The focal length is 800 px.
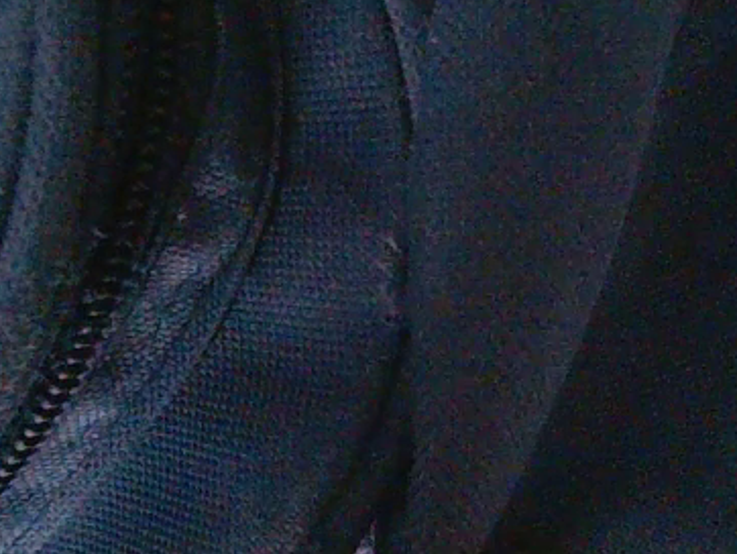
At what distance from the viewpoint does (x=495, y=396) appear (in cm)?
9.7

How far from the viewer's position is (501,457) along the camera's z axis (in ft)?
0.316

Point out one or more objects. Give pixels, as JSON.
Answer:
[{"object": "zip", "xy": [64, 379]}]

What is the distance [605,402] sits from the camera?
117mm

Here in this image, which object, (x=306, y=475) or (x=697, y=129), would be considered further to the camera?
(x=697, y=129)

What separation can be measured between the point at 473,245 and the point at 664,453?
1.90 inches

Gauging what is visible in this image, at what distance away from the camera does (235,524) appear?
101mm

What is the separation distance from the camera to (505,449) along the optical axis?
0.317 ft

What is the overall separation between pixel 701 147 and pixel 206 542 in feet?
0.303

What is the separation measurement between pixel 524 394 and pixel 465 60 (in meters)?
0.041

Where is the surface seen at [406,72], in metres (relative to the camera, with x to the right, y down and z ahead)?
(0.005, -0.025, 0.098)

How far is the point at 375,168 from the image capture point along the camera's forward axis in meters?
0.100

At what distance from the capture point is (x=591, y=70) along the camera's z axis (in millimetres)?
99

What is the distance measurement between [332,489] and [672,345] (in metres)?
0.057

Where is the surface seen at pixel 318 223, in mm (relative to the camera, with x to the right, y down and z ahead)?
(-6, -7, 103)

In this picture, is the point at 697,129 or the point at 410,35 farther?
the point at 697,129

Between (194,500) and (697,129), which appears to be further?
(697,129)

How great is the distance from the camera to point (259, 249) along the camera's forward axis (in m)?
0.104
